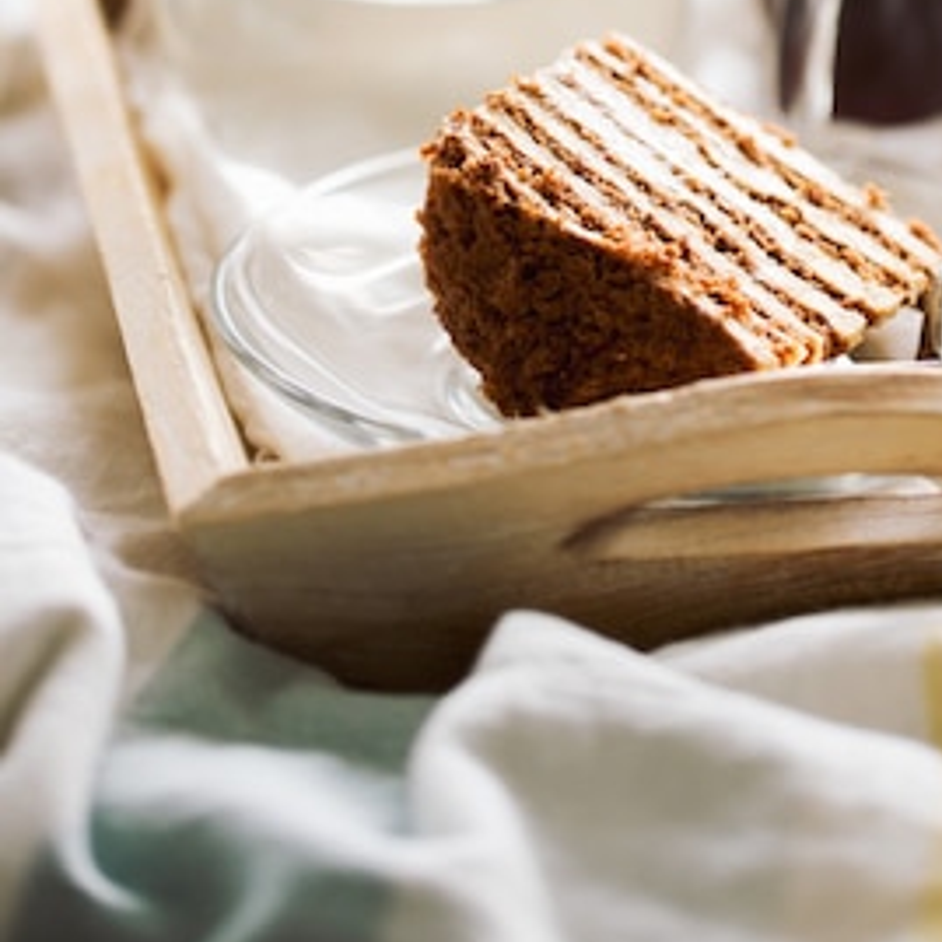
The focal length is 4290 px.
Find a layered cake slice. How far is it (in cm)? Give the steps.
Location: (646, 236)
Edges: (421, 211), (933, 267)
Span in the image = √((933 − 421)² + (267 − 211)²) = 515 px
True span ≈ 10.1 cm
Distance = focal length × true span / span in the image = 4290 × 10.1 / 515 = 84.1 cm
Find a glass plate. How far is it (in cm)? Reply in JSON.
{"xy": [414, 383], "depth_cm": 85.6}
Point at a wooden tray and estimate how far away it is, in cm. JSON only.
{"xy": [758, 558], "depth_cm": 80.1}
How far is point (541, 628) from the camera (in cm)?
78.1
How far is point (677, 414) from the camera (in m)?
0.78
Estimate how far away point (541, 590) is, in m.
0.80
